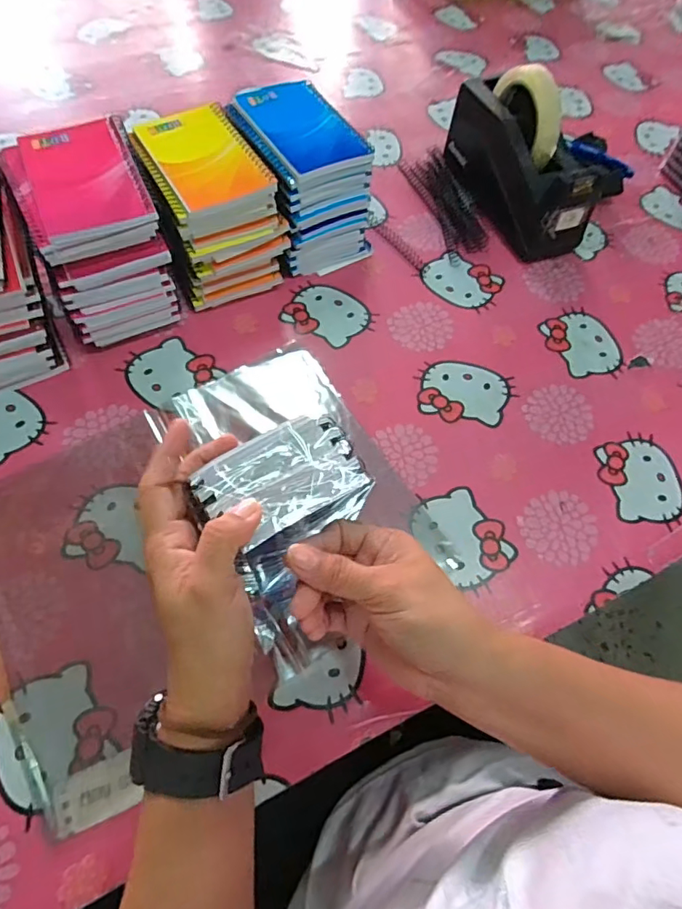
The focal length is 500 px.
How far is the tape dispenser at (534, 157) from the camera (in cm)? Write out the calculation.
Opposite edges: (463, 82), (579, 244)
Physical span: about 22.0 cm
Span in pixels = sqrt((579 - 463)^2 + (244 - 82)^2) = 199 px
Distance = focal length * physical span / span in pixels = 500 * 22.0 / 199 = 55.3 cm
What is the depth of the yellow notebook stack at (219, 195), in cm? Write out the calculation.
Opposite edges: (183, 111), (251, 296)
Physical span: about 19.3 cm
Span in pixels = sqrt((251 - 183)^2 + (296 - 111)^2) = 197 px
Distance = focal length * physical span / span in pixels = 500 * 19.3 / 197 = 49.0 cm
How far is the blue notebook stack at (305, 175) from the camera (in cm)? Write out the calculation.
Opposite edges: (279, 83), (349, 265)
Physical span: about 20.2 cm
Span in pixels = sqrt((349 - 279)^2 + (265 - 83)^2) = 195 px
Distance = focal length * physical span / span in pixels = 500 * 20.2 / 195 = 51.8 cm
